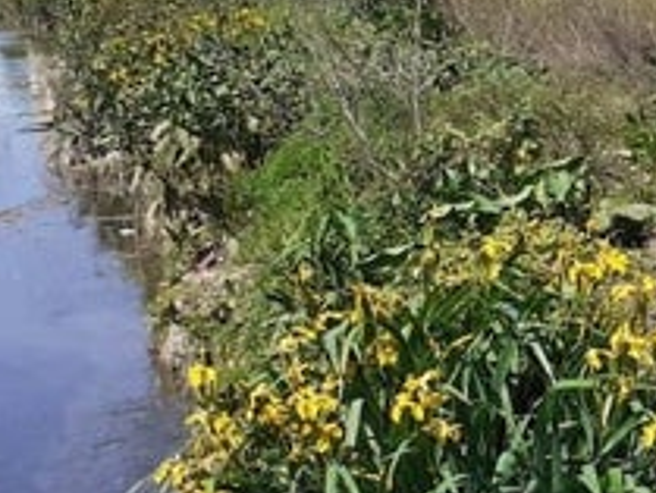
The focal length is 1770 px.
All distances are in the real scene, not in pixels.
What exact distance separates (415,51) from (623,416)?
6.70 meters

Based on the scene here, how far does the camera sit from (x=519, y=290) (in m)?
5.05

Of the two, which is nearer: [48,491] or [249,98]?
[48,491]

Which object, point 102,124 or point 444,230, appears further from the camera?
point 102,124

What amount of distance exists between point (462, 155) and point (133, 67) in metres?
6.30

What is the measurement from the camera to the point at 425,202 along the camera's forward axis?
7.83m

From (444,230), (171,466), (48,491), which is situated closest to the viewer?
(171,466)

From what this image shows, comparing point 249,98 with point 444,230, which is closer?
point 444,230

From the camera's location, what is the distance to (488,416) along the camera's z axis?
450 cm

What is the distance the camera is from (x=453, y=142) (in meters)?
8.45

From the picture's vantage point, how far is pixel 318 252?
630 cm

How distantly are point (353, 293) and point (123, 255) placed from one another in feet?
32.9

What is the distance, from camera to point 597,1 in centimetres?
1288

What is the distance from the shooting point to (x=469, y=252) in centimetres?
533

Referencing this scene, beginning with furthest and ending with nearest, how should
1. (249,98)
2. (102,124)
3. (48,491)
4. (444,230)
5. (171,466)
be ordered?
(102,124), (249,98), (48,491), (444,230), (171,466)

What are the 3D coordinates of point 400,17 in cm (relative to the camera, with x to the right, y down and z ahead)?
(57, -182, 1415)

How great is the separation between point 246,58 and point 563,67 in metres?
2.40

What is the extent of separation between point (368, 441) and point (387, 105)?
18.9 feet

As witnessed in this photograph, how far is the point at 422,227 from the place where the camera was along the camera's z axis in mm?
7113

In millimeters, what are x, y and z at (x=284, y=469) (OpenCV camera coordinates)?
(-110, 574, 4639)

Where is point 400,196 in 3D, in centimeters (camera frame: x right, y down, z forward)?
(32, -23, 801)

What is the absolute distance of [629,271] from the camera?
509 centimetres

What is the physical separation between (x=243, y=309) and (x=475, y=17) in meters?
7.26
